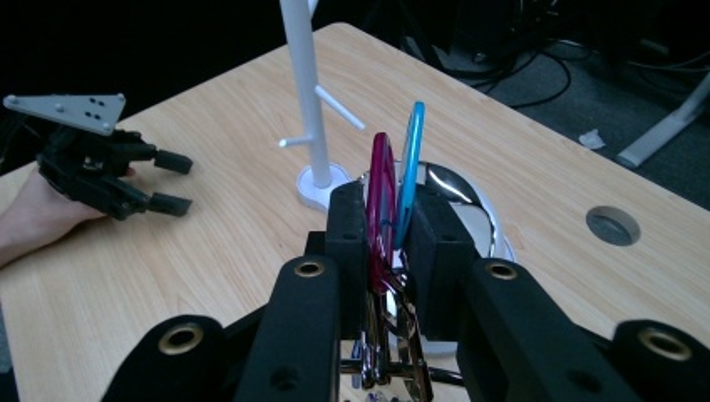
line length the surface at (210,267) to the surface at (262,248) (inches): 2.1
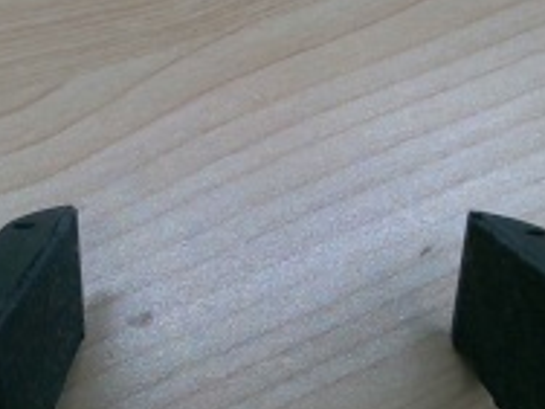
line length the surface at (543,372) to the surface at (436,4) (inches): 4.1
